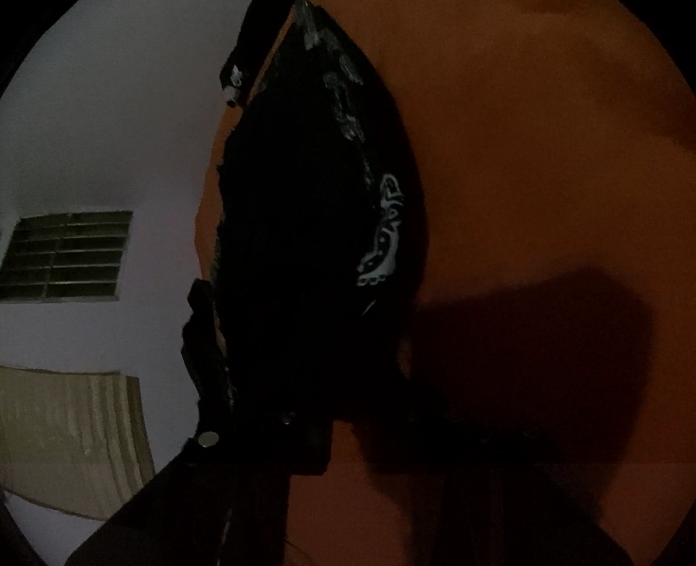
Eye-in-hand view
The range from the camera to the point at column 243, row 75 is 40.8 centimeters.
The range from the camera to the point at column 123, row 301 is 83.8 centimeters.
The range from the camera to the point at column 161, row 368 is 81.6 centimeters.
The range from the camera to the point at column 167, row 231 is 104.0 centimeters.
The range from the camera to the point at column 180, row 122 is 74.4 centimeters.
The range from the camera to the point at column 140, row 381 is 75.6 centimeters.
